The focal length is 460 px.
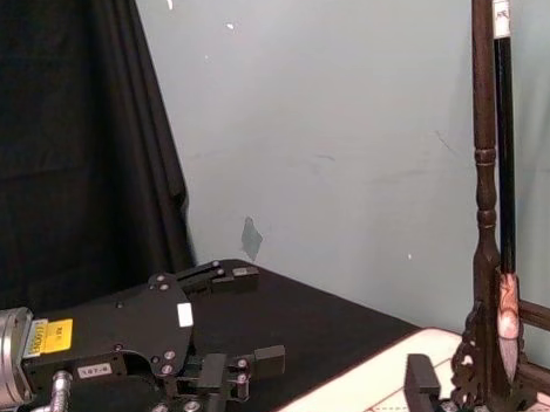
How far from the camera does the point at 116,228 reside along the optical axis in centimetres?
94.1

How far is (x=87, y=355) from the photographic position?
26.5 centimetres

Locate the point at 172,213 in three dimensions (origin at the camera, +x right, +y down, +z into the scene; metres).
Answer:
(-0.206, 0.016, 0.946)

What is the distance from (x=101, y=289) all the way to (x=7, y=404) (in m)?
0.694

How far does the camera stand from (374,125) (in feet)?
1.657

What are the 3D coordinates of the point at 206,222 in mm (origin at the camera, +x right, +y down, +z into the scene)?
(-133, 34, 919)

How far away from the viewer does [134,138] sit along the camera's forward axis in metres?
0.887

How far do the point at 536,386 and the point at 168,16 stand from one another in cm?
79.1

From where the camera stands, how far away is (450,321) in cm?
47.1

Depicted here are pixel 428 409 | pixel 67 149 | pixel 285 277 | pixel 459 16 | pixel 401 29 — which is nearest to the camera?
pixel 428 409

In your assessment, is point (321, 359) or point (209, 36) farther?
point (209, 36)

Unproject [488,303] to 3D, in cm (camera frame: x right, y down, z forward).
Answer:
(14.2, 6.5, 29.8)

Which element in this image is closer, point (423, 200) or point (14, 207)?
point (423, 200)

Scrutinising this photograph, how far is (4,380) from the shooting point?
0.255 m

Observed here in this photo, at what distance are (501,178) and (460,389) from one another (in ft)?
0.490

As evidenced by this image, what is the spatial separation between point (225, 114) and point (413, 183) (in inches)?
14.81

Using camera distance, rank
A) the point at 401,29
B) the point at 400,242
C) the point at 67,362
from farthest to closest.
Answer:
the point at 400,242
the point at 401,29
the point at 67,362

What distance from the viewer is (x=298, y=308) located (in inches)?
23.11

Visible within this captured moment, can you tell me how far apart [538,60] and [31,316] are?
1.307 feet

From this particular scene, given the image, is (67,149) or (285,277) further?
(67,149)

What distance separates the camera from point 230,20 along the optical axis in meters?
0.678

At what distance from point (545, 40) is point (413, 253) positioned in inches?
9.55

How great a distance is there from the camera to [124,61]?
2.886 ft
